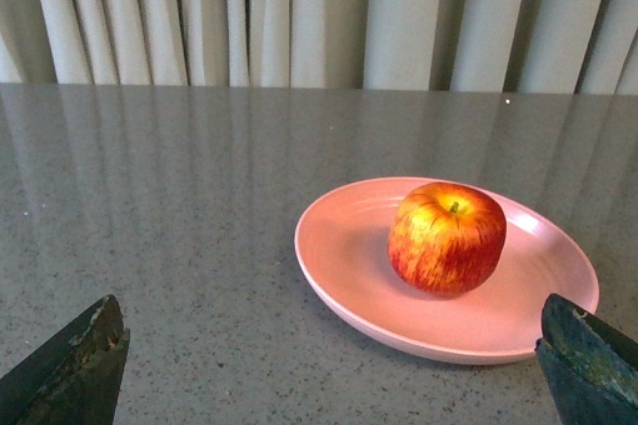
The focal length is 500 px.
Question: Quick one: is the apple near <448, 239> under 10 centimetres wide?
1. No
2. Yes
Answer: 2. Yes

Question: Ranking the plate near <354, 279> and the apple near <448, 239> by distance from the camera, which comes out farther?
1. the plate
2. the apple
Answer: 1. the plate

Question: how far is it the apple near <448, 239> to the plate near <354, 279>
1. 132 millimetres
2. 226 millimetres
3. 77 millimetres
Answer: 3. 77 millimetres

